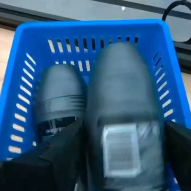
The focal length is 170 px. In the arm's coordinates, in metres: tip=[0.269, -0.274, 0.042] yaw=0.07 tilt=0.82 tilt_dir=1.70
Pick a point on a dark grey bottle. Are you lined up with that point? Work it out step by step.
Dark grey bottle: at (121, 100)
Where the gripper would land, going straight down: (121, 126)
Error right in the image ~ 0.000 m
Error up in the image ~ 0.002 m
Image right, in the arm's axes = (cos(yaw), sin(yaw)) = (cos(0.07), sin(0.07)) = (0.998, 0.070)
Image up, in the arm's axes = (-sin(yaw), cos(yaw)) = (-0.070, 0.998)
Move = error right * image right + error up * image up = 0.000 * (0.998, 0.070) + 0.002 * (-0.070, 0.998) = (0.000, 0.002) m
Target = tip + move = (0.269, -0.274) + (0.000, 0.002) = (0.269, -0.272) m
Length of the move = sqrt(0.000**2 + 0.002**2) = 0.002 m
Lined up (within 0.02 m)? 0.002 < 0.02, so yes
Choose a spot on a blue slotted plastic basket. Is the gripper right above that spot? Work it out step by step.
Blue slotted plastic basket: at (22, 59)
Where the gripper would land, going straight down: (121, 126)
Error right in the image ~ -0.066 m
Error up in the image ~ 0.044 m
Image right, in the arm's axes = (cos(yaw), sin(yaw)) = (cos(0.07), sin(0.07)) = (0.998, 0.070)
Image up, in the arm's axes = (-sin(yaw), cos(yaw)) = (-0.070, 0.998)
Move = error right * image right + error up * image up = -0.066 * (0.998, 0.070) + 0.044 * (-0.070, 0.998) = (-0.069, 0.039) m
Target = tip + move = (0.269, -0.274) + (-0.069, 0.039) = (0.200, -0.235) m
Length of the move = sqrt((-0.069)**2 + 0.039**2) = 0.079 m
Lined up (within 0.02 m)? 0.079 >= 0.02, so no
